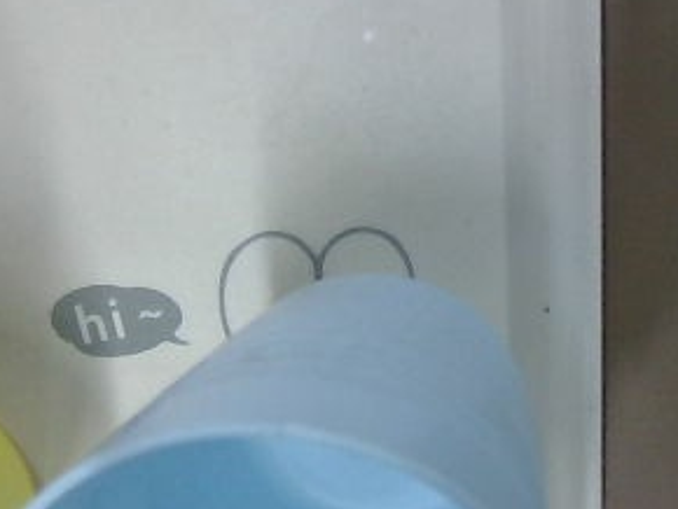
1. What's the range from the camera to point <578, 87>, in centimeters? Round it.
21 cm.
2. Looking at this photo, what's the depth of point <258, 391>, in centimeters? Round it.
15 cm.
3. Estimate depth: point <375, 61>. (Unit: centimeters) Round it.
22 cm.
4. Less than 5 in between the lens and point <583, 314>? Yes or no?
No.
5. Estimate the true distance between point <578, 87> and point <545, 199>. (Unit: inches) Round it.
1 in.
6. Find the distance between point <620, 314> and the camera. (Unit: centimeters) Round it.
23 cm.
